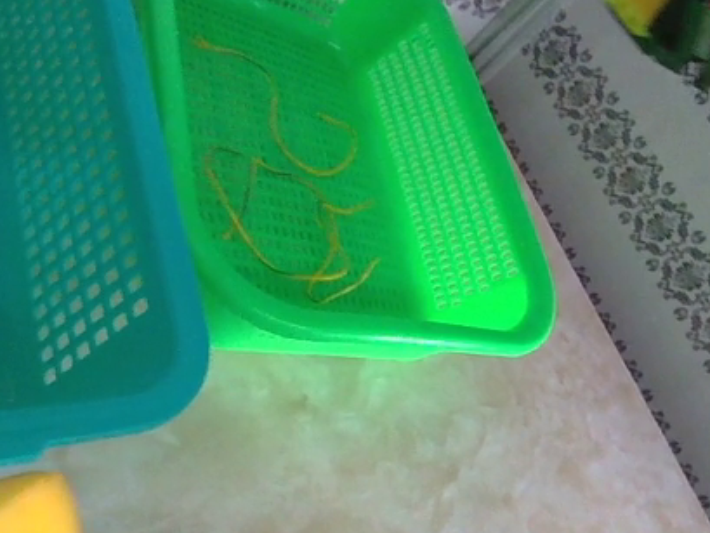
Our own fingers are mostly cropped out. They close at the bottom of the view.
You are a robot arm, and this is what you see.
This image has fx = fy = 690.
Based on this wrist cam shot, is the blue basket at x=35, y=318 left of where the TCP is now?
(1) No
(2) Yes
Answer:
2
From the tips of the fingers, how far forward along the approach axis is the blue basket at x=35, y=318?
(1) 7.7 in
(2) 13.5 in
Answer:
1
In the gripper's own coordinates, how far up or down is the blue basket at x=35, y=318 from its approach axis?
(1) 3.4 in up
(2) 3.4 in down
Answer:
2
